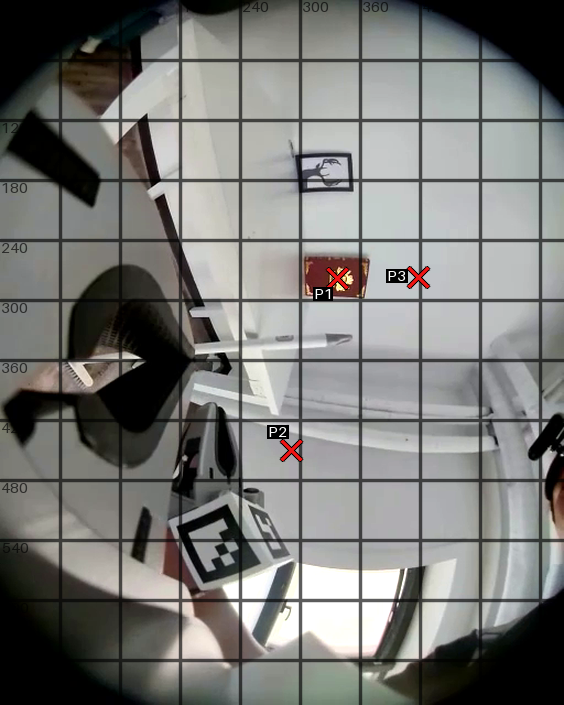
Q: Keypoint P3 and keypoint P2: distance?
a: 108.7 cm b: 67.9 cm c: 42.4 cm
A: a
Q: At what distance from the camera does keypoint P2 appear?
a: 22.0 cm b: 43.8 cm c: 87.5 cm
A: c
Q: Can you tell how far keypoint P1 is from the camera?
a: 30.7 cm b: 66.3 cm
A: b
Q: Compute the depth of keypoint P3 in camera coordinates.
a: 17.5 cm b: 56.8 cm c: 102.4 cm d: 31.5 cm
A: b
